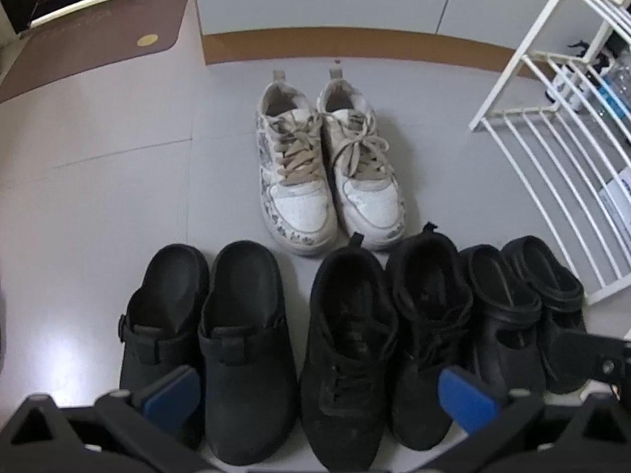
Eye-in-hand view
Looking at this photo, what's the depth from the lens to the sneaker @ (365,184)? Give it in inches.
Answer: 20.7 in.
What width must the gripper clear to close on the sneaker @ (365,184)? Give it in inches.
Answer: 3.5 in.
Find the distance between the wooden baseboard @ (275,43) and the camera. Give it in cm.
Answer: 65.9 cm.
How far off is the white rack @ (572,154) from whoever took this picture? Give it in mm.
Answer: 642 mm.
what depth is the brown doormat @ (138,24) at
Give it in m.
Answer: 0.744 m.
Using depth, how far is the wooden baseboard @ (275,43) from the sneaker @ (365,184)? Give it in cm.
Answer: 41.1 cm.
